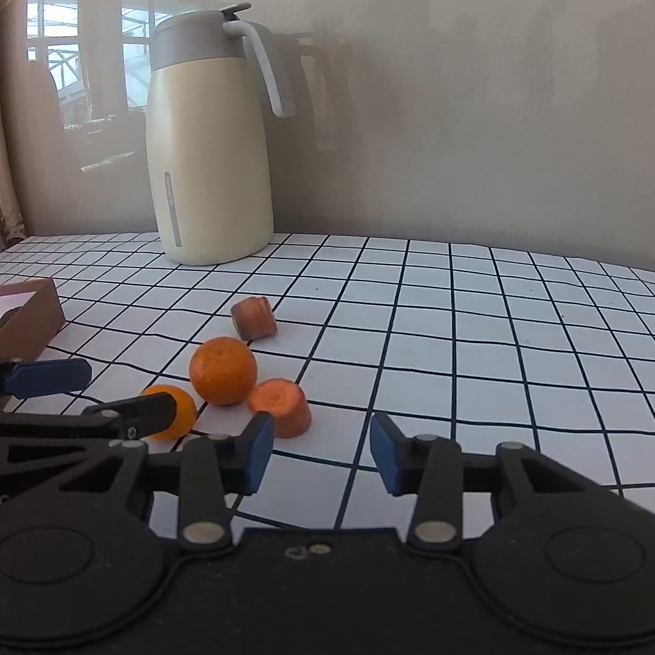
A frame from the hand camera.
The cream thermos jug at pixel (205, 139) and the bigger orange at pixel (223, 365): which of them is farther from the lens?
Of the pair the cream thermos jug at pixel (205, 139) and the bigger orange at pixel (223, 365), the one farther out is the cream thermos jug.
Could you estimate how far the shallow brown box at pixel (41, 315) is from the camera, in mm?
The shallow brown box at pixel (41, 315) appears at a camera distance of 279mm.
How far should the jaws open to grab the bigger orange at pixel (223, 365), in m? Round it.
A grasp on the bigger orange at pixel (223, 365) requires a jaw opening of about 0.04m.
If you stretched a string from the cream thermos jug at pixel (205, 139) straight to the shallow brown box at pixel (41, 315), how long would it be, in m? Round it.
The shallow brown box at pixel (41, 315) lies at a distance from the cream thermos jug at pixel (205, 139) of about 0.22m.
